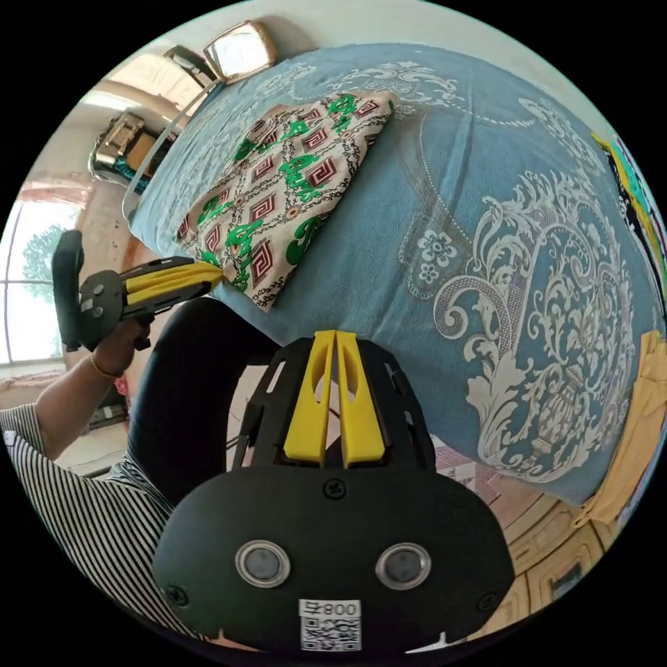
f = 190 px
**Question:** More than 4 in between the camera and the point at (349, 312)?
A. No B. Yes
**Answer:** B

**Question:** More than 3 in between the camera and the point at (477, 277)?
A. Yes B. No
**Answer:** A

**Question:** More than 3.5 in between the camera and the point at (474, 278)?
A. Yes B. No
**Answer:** A

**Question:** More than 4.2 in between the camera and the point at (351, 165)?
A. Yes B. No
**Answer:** A

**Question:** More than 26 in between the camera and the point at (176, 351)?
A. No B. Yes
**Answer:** A

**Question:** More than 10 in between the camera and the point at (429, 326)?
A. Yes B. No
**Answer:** B

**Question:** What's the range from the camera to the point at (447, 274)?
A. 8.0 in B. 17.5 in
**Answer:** A

